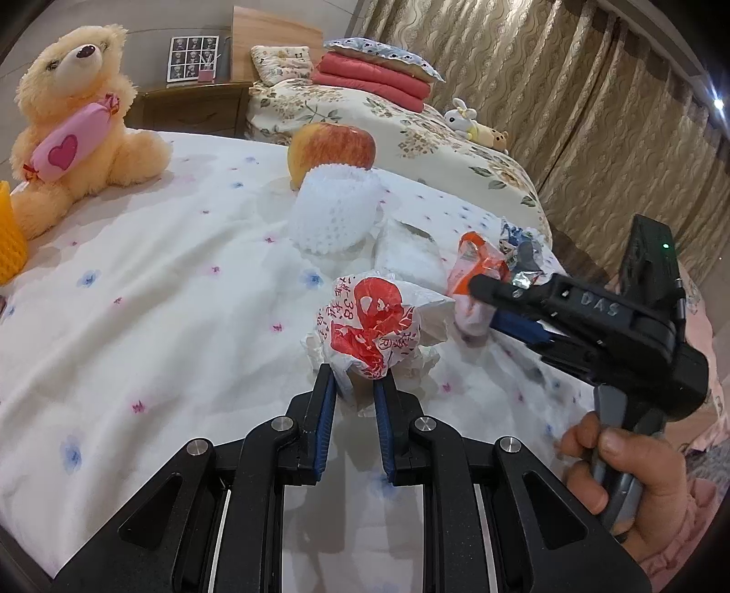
Input: farther from camera: the spot at (266, 241) or the spot at (241, 191)? Tell me briefly.
Output: Farther: the spot at (241, 191)
Input: Give the pixel coordinates of a bed.
Output: (160, 283)
